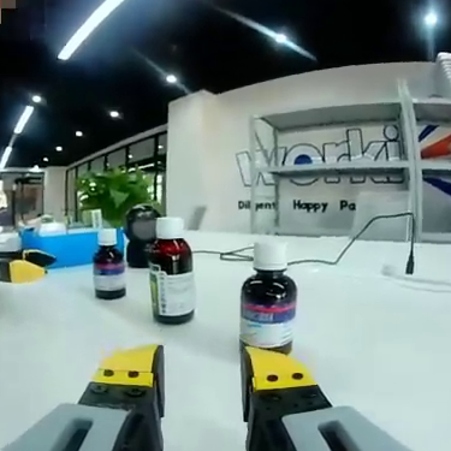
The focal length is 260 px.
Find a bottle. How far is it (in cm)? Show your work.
Location: (170, 257)
Endpoints: (167, 218), (175, 324)
Apparent span = sqrt((175 - 167)^2 + (324 - 218)^2) = 106 px
Real span: about 11.4 cm
Depth = focal length * real span / apparent span = 260 * 11.4 / 106 = 28.0 cm
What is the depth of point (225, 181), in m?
3.234
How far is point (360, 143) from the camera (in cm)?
220.6
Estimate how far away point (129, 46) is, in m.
2.282
